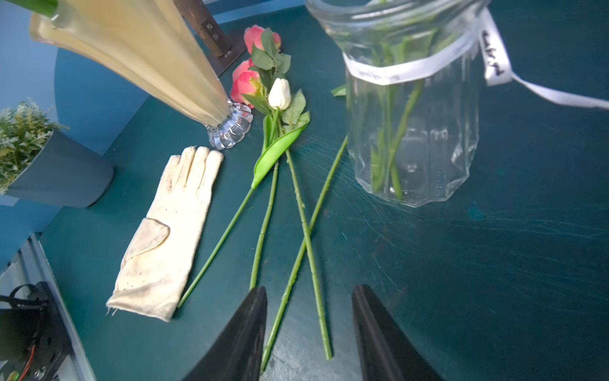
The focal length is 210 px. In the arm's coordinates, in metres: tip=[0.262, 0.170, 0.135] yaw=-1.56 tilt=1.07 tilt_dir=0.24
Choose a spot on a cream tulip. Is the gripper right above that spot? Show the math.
Cream tulip: pixel (279, 94)
Where the gripper would land: (357, 314)
Offset right in the image ≈ -0.078 m
Offset up in the image ≈ 0.271 m
Image right, in the arm's axes = (cos(yaw), sin(yaw)) = (cos(-1.56), sin(-1.56)) = (0.011, -1.000)
Image up, in the arm's axes = (-sin(yaw), cos(yaw)) = (1.000, 0.011)
Move = offset right * image right + offset up * image up = -0.078 * (0.011, -1.000) + 0.271 * (1.000, 0.011) = (0.270, 0.081) m
Goal = tip + move = (0.262, 0.170) + (0.270, 0.081) = (0.532, 0.251) m
Length of the move = sqrt(0.270^2 + 0.081^2) = 0.282 m
Lined up (within 0.02 m)? 0.282 >= 0.02, so no
